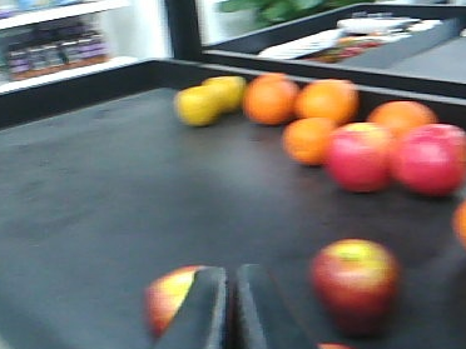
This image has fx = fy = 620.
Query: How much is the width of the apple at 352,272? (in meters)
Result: 0.070 m
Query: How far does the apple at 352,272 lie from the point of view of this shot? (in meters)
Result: 0.521 m
